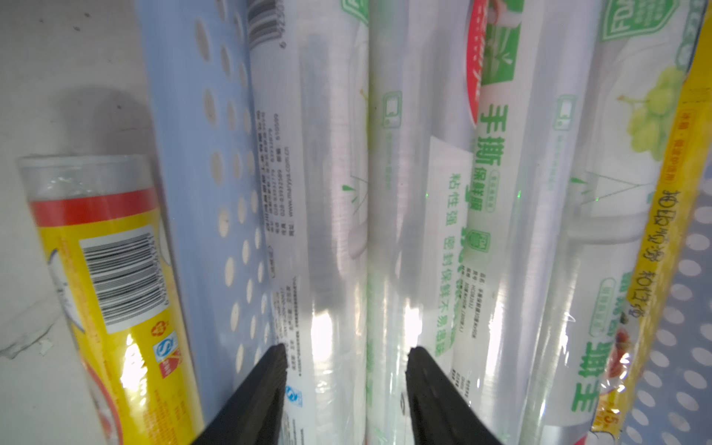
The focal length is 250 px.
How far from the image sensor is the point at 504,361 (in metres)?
0.135

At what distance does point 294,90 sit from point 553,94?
0.345 ft

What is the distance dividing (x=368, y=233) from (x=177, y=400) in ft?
0.423

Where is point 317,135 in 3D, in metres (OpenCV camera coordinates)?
(-0.012, -0.029, 0.092)

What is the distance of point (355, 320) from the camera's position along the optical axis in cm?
11.7

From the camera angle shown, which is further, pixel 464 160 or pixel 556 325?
pixel 556 325

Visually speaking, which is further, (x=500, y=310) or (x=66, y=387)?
(x=66, y=387)

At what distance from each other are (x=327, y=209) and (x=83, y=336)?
0.117m

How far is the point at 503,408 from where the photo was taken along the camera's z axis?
0.465ft

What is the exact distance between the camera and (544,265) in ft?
0.405

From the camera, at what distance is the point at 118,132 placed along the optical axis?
122 millimetres

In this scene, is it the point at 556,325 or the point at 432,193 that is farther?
the point at 556,325

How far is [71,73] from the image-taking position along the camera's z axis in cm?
11.4

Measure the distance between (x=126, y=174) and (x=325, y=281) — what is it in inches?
3.65

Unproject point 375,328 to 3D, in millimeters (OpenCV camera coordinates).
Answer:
(12, 51, 126)

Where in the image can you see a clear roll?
(331, 231)

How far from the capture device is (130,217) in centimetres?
10.6

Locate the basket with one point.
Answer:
(185, 154)

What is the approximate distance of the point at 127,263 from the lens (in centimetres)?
10.6
